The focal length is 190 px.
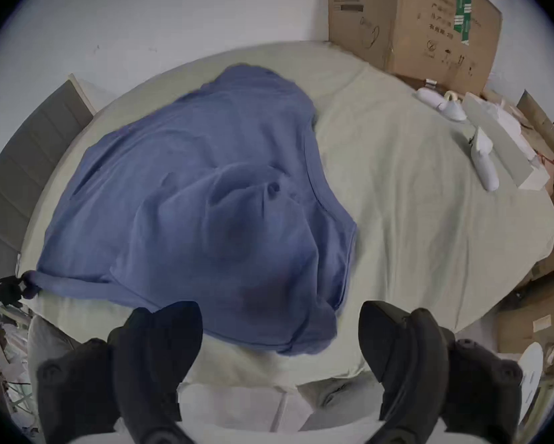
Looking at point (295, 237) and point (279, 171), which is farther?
point (279, 171)

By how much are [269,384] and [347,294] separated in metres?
0.098

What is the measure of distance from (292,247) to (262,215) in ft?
0.132

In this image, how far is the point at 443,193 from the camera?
17.7cm

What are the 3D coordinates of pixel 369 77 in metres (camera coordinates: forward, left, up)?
(0.351, -0.234, 0.366)

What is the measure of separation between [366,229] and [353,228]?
15mm

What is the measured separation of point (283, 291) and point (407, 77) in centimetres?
67.7

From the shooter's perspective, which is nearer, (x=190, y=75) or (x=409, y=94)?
(x=409, y=94)

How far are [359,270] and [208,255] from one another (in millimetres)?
134

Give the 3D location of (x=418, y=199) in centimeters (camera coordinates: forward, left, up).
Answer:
(17.6, -16.1, 2.5)

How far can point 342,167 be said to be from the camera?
0.679ft

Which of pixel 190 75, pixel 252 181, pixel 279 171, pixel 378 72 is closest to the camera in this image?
pixel 279 171

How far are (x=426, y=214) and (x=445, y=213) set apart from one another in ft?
0.106

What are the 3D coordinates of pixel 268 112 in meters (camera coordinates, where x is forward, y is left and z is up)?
(0.268, 0.014, 0.172)

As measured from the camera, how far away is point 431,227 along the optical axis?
15.9 cm

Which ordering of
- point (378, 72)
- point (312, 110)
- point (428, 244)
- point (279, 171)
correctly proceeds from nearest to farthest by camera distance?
point (428, 244) → point (279, 171) → point (312, 110) → point (378, 72)

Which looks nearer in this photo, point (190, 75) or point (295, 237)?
point (295, 237)

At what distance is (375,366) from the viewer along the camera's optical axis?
0.081 m

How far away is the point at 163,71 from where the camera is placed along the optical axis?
2.281ft

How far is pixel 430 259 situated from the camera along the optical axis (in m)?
0.144

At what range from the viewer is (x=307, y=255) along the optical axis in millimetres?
158

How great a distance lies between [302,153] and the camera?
0.723ft

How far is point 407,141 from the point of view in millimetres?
225
